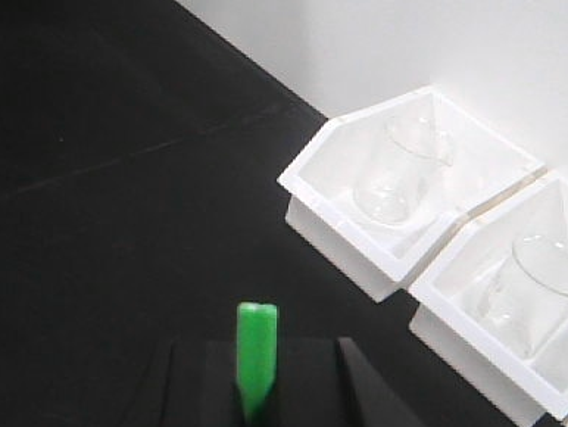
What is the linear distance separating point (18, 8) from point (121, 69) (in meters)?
0.163

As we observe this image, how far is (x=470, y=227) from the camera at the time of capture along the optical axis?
2.095ft

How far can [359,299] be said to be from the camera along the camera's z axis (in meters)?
0.692

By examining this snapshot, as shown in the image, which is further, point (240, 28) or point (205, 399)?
point (240, 28)

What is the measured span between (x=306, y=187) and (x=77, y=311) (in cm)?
24.1

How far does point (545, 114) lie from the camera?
2.484 feet

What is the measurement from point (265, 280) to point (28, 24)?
1.514 ft

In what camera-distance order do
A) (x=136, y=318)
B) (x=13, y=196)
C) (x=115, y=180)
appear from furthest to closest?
(x=115, y=180) > (x=13, y=196) > (x=136, y=318)

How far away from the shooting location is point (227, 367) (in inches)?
4.27

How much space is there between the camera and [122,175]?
2.346 feet

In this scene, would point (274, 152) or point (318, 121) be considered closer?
point (274, 152)

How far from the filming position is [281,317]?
642 millimetres

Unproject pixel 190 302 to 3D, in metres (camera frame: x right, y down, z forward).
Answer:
(-0.080, 0.076, 0.619)

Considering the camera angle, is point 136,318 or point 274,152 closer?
point 136,318

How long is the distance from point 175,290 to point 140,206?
109 millimetres

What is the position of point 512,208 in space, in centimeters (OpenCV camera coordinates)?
(21.2, -0.5, 68.7)

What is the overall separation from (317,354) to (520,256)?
0.567 m

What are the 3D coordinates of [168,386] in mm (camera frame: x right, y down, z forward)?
(-16, 24, 101)

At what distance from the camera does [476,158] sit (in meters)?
0.800

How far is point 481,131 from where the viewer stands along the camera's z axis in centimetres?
79.8

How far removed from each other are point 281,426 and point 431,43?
0.765 meters

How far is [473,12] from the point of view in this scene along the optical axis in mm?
772

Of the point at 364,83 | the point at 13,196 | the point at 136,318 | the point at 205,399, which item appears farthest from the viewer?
the point at 364,83
